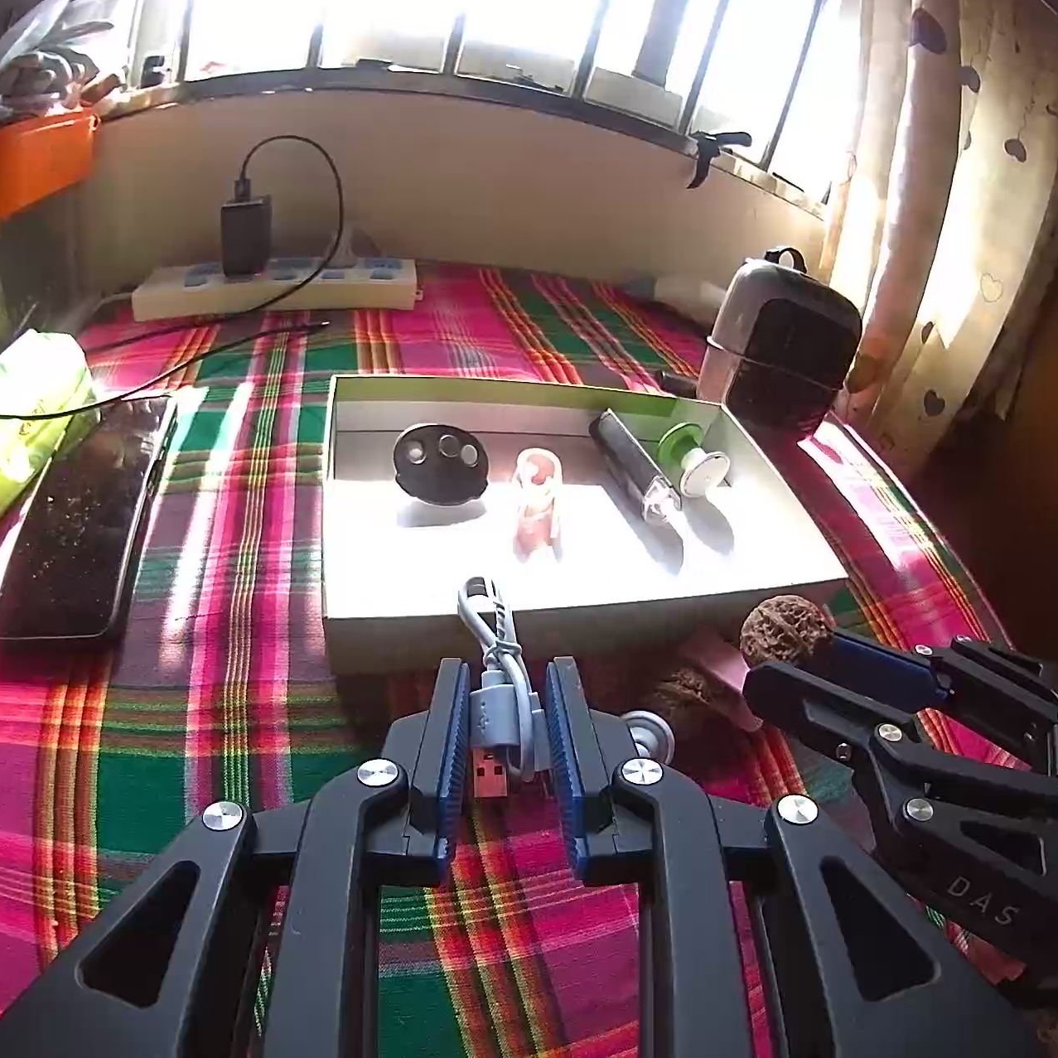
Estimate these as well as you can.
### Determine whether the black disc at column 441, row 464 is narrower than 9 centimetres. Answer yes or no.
yes

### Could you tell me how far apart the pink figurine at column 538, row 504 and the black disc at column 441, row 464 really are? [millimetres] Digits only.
49

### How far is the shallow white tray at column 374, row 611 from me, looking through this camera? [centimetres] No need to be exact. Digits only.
15

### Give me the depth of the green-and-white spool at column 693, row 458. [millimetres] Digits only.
271

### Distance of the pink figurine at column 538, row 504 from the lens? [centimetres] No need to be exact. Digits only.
23

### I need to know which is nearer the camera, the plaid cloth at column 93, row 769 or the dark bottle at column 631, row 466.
plaid cloth

